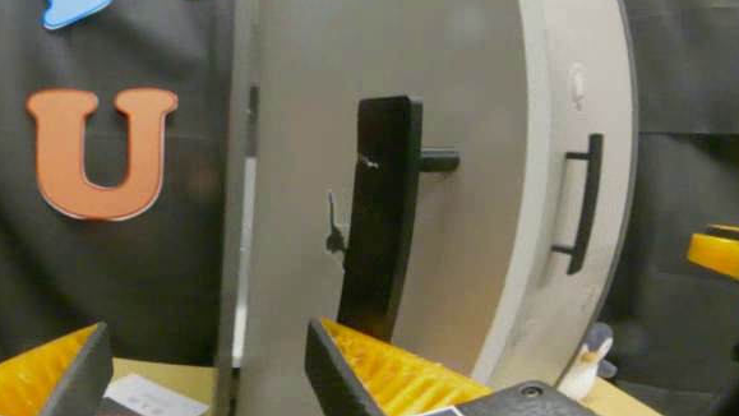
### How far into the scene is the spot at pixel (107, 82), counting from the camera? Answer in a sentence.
The depth is 0.692 m.

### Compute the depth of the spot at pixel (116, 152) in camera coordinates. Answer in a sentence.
I'd say 0.737 m.

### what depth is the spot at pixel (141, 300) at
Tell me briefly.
Close to 0.829 m.

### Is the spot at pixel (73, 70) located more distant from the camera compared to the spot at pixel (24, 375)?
Yep

